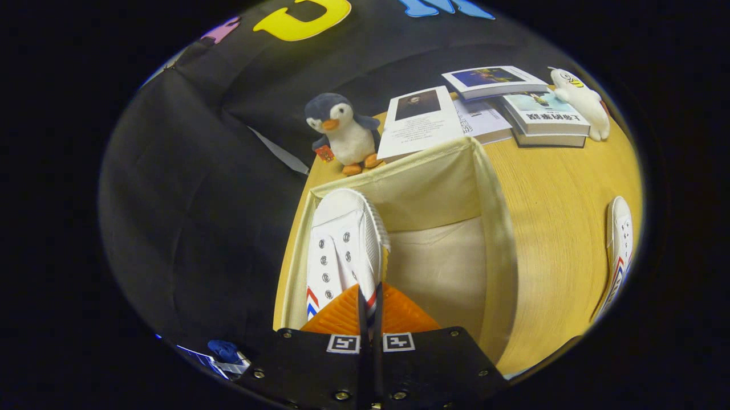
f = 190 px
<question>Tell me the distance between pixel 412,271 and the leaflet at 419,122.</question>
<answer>324 millimetres</answer>
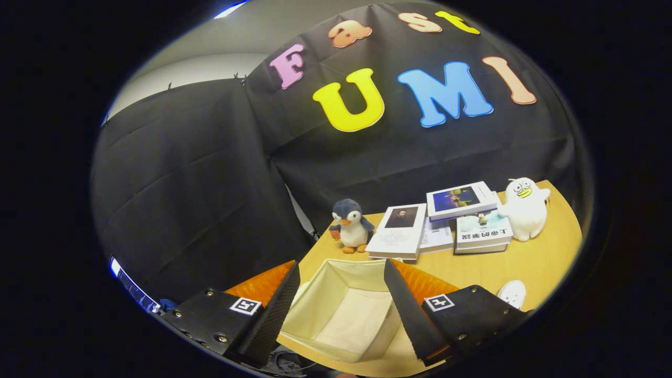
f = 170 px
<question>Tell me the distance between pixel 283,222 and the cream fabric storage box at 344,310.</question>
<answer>807 millimetres</answer>
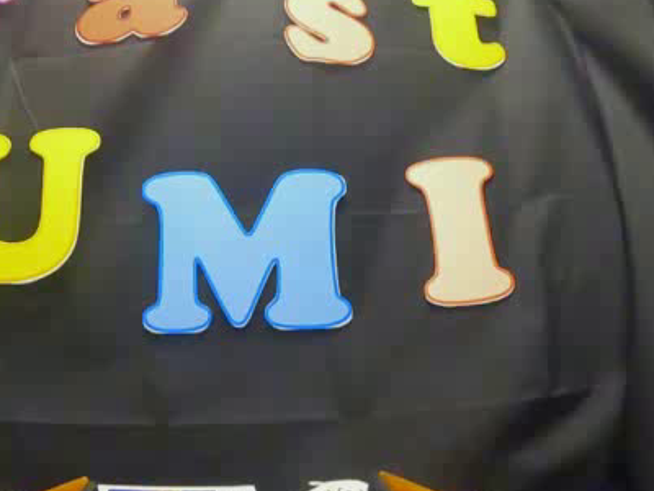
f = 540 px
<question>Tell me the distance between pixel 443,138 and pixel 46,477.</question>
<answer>1050 millimetres</answer>
